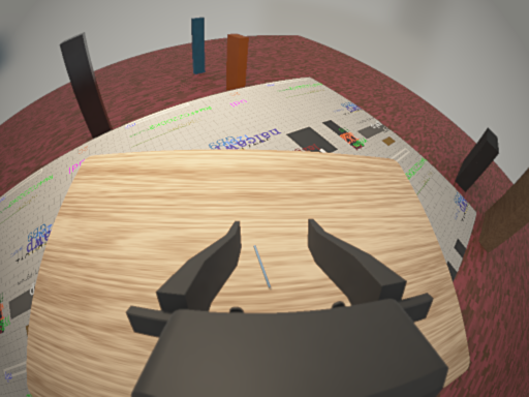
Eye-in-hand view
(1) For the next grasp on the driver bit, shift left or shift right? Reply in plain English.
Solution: Left.
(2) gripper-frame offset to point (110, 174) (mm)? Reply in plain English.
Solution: That's 247 millimeters left, 42 millimeters up and 122 millimeters forward.
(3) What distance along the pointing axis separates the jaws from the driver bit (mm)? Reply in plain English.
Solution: Roughly 45 millimeters.
